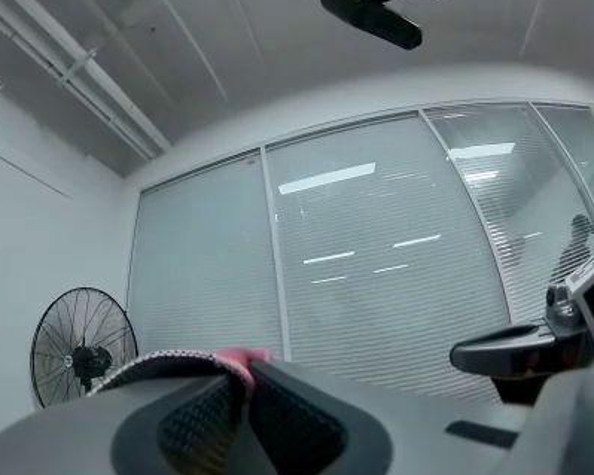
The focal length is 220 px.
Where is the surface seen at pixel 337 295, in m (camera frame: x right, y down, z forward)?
(0.190, 0.265, 1.036)

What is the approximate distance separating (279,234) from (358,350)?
0.681 metres

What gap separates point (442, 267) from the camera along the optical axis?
101.0 cm

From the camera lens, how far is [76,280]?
96.1 centimetres

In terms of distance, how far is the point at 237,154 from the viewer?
4.767 feet

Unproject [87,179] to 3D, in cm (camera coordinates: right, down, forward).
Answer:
(-154.0, -48.7, 121.0)

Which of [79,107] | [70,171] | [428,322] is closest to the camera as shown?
[428,322]

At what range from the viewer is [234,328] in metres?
1.030

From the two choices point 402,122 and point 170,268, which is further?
point 402,122

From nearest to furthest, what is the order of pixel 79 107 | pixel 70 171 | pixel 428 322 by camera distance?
pixel 428 322 < pixel 70 171 < pixel 79 107

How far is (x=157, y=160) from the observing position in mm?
1618

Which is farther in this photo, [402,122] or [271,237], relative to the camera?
[402,122]

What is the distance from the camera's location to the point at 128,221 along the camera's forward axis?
55.22 inches

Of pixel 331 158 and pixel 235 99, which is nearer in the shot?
pixel 331 158

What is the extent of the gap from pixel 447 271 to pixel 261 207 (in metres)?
1.003

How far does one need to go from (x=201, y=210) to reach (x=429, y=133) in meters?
1.503

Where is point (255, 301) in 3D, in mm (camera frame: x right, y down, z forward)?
(-200, 319, 1074)

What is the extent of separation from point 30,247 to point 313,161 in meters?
1.764

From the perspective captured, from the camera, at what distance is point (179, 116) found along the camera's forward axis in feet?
5.943

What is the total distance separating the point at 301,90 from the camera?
5.327 ft

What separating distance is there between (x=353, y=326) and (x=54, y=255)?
1.721 m

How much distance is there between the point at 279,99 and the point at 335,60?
681 millimetres

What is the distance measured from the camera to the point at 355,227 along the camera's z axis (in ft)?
3.781
